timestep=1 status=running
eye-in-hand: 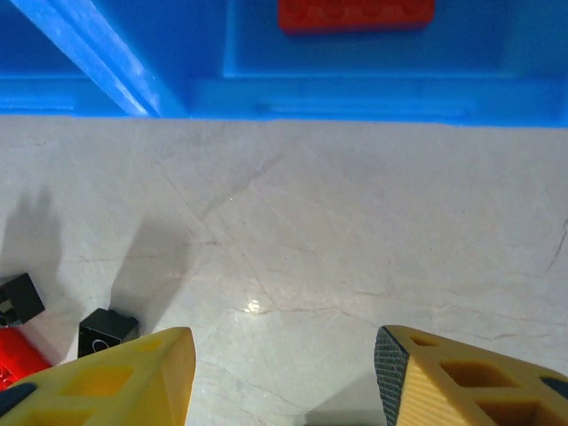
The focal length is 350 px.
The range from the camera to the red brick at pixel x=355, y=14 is 6 in.
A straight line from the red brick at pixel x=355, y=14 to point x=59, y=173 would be 8 in long.
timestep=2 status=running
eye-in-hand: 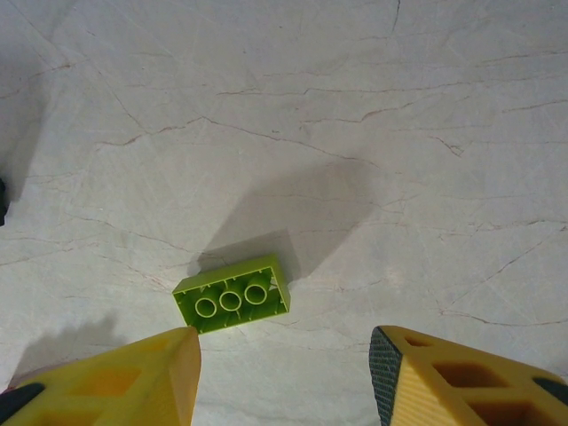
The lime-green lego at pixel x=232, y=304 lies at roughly 8 in from the camera.
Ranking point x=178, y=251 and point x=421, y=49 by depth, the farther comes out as point x=178, y=251.
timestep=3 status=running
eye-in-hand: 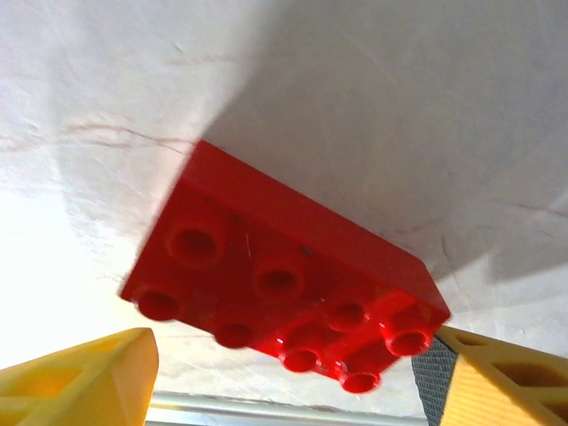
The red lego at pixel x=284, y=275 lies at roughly 3 in from the camera.
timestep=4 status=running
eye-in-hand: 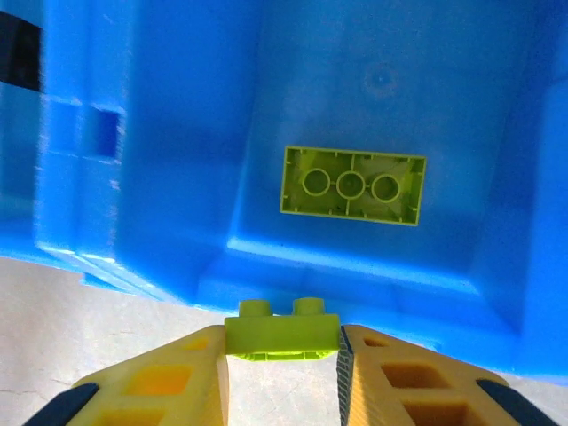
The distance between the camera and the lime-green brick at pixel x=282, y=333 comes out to 4 in.
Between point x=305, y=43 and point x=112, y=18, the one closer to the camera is point x=112, y=18.
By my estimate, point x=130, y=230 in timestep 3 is 3 in from the camera.
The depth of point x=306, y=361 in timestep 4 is 8 in.
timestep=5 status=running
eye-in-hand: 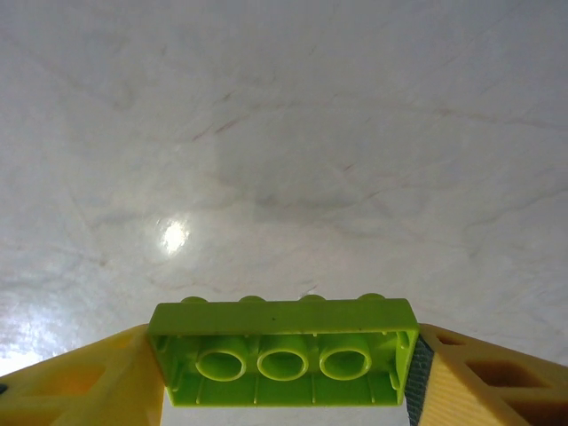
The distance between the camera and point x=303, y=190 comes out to 5 in.
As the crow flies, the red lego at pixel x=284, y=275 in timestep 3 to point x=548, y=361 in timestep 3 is 2 in.
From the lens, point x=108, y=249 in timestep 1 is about 9 in away.
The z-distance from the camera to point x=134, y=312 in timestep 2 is 9 in.
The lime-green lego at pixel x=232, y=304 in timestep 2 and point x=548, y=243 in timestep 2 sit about 7 in from each other.
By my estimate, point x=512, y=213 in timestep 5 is 5 in from the camera.
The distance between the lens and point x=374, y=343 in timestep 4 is 3 in.
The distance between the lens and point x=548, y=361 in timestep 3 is 3 in.
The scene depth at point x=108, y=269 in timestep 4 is 4 in.
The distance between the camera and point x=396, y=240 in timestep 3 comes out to 3 in.
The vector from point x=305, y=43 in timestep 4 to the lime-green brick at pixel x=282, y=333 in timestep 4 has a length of 6 in.
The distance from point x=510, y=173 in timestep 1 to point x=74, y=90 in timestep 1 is 8 in.
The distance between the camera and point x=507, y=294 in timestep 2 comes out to 8 in.
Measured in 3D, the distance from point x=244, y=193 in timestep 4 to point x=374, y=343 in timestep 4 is 5 in.
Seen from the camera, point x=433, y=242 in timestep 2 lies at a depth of 8 in.
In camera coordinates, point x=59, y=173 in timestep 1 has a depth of 9 in.
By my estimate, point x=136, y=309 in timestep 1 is 9 in from the camera.
